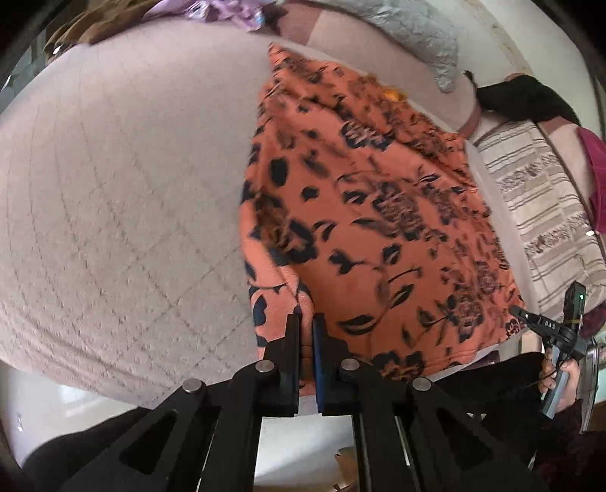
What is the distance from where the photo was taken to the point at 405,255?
219 millimetres

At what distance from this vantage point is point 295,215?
185 mm

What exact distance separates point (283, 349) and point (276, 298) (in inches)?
1.80

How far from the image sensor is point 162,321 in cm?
12.5

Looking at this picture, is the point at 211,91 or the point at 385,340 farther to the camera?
the point at 211,91

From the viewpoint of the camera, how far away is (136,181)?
5.70 inches

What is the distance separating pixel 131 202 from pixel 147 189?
16 millimetres

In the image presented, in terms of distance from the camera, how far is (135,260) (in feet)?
0.424

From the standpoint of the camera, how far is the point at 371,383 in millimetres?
68

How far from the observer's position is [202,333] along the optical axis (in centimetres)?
13.3

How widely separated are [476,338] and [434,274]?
4.34 inches

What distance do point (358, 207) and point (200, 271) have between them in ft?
0.501

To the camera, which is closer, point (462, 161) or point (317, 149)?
point (317, 149)

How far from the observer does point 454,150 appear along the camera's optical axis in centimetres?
39.8

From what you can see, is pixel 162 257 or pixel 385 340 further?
pixel 385 340

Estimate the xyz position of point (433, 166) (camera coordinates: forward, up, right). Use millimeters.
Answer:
(296, 142, 201)

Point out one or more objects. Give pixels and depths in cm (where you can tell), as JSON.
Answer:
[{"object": "pink bolster", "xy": [352, 45]}, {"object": "grey quilted pillow", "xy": [416, 34]}, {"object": "pink quilted bed", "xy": [113, 189], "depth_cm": 13.4}, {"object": "striped cushion", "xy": [541, 211]}]

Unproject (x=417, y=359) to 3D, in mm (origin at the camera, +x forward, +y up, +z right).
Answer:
(177, -91, 103)
